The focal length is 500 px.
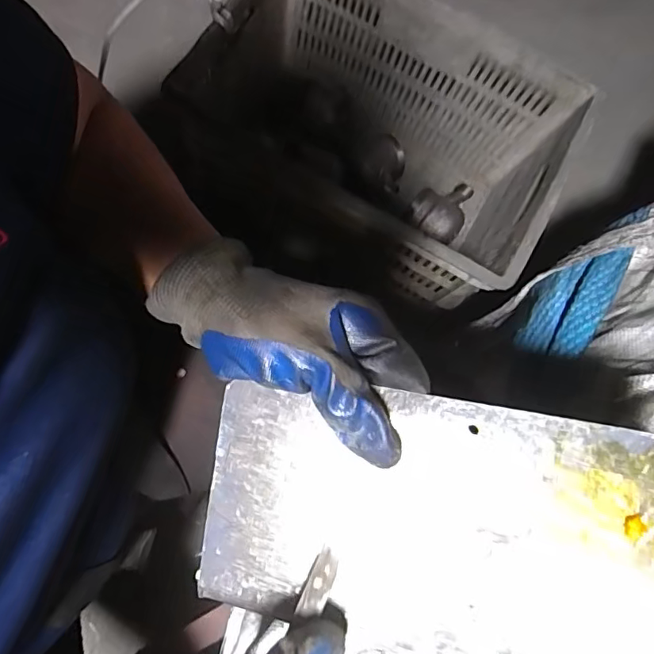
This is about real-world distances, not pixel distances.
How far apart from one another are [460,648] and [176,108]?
591 mm

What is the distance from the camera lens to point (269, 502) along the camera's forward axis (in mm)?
246

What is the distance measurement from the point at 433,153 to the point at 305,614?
2.639 ft

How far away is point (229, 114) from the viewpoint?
0.59 metres

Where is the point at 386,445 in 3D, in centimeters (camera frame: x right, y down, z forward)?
(2.3, 5.0, 22.1)

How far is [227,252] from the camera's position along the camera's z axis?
0.783ft

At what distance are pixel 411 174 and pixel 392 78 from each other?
151 mm

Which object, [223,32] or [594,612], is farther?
[223,32]

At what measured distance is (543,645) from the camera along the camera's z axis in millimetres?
229

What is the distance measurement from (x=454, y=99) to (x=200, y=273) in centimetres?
64.9

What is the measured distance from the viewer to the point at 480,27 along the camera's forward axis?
0.62 m

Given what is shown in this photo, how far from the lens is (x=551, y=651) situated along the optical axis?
22.8 cm

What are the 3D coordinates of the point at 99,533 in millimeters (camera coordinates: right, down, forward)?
(-140, 125, 291)

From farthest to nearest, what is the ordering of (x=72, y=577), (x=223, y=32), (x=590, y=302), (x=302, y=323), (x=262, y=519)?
(x=223, y=32)
(x=590, y=302)
(x=72, y=577)
(x=262, y=519)
(x=302, y=323)

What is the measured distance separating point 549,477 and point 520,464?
0.039 feet

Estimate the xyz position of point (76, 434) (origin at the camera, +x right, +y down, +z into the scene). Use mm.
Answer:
(-112, 47, 208)

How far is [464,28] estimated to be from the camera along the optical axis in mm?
633

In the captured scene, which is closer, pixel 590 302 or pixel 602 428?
pixel 602 428

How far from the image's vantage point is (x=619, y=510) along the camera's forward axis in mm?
222

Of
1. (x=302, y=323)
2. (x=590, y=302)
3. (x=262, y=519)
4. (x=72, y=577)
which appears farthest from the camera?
(x=590, y=302)

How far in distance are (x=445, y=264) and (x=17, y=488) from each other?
1.612ft

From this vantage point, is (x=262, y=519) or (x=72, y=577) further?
(x=72, y=577)

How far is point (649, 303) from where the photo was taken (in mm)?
478
